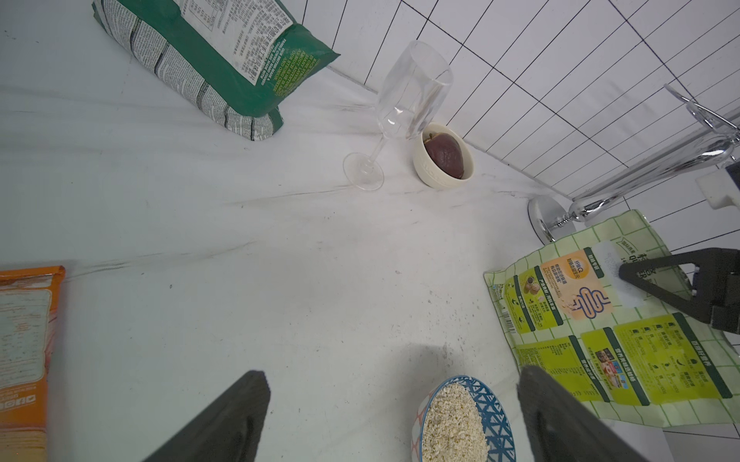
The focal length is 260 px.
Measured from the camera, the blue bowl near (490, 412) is 11 inches away.
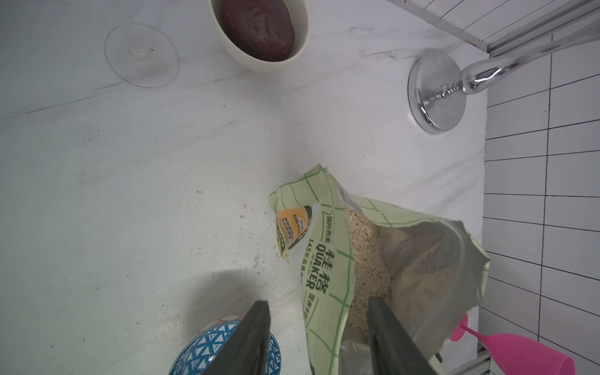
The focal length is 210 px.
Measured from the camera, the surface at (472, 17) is 17 inches away.
